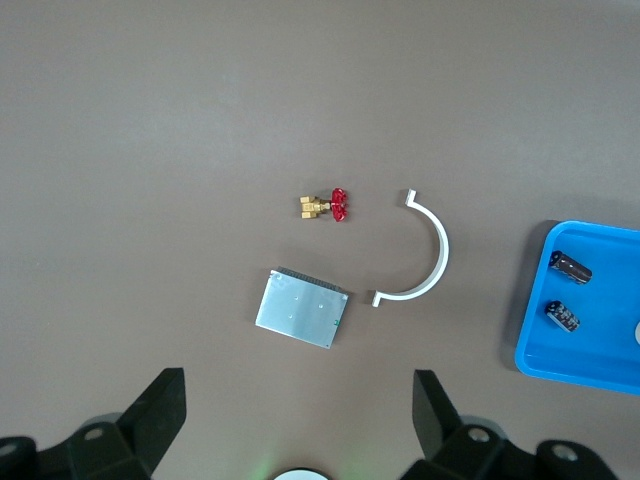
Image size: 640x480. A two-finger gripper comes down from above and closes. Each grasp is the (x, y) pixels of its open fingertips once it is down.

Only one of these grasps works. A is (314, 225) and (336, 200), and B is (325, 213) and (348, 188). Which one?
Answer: B

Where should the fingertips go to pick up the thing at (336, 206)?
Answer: [[326, 204], [351, 204]]

